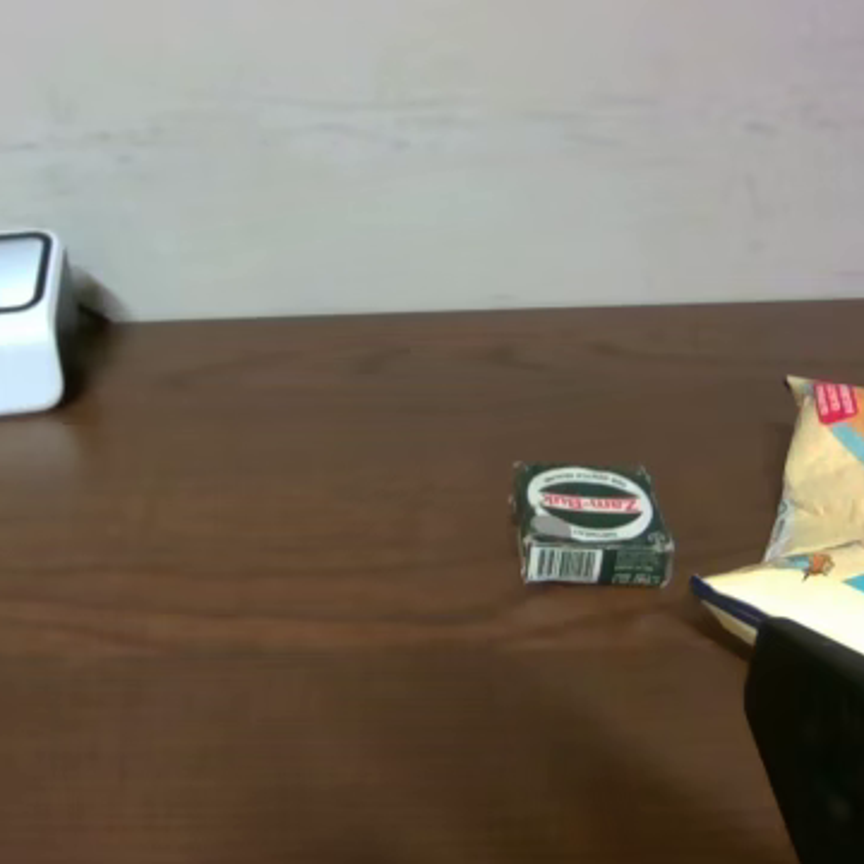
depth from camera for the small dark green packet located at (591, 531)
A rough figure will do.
34cm
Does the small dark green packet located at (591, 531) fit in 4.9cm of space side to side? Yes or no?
no
